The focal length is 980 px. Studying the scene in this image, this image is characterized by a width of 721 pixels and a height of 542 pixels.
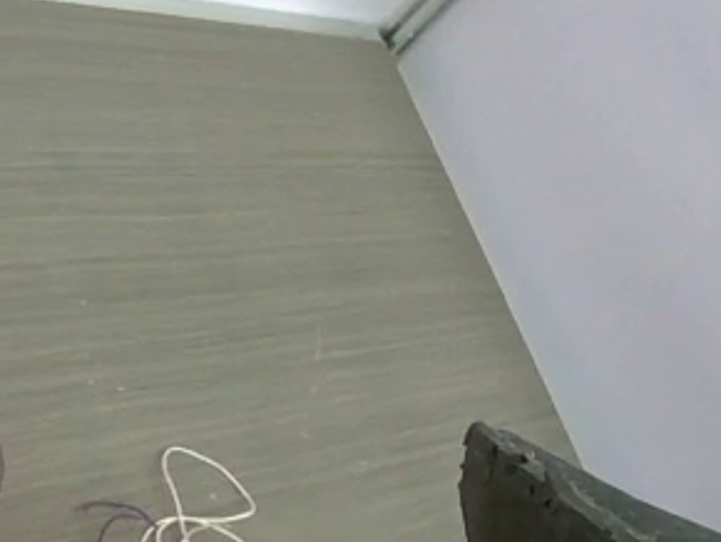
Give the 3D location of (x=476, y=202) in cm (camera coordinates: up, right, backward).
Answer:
(6.4, 10.6, -96.4)

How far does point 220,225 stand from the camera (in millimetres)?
742

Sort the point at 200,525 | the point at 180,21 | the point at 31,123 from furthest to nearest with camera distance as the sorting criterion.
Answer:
the point at 180,21 > the point at 31,123 > the point at 200,525

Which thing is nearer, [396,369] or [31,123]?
[31,123]

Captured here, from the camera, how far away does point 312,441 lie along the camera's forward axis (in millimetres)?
691

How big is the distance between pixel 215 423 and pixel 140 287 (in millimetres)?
108

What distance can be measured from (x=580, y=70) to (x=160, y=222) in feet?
1.373

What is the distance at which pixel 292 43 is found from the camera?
3.011ft

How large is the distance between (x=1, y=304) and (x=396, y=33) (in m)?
0.584

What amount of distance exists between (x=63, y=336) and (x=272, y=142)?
29.1 cm

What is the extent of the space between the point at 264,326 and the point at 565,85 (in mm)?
385

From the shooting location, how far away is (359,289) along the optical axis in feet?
2.633

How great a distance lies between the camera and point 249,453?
2.137ft

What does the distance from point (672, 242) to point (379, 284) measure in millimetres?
245

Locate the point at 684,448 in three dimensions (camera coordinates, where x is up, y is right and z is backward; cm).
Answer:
(-14.9, 26.6, -85.4)

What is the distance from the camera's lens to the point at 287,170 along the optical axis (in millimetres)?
822

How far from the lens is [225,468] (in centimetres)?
63.3

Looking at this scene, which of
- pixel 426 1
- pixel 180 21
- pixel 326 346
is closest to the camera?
pixel 326 346

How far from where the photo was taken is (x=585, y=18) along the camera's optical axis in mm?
909

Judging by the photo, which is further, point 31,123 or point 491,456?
point 31,123

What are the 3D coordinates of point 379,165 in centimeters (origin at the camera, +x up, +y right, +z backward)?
(9.4, 1.4, -90.4)

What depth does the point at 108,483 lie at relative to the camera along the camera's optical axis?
1.879 ft

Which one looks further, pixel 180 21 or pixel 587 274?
pixel 587 274
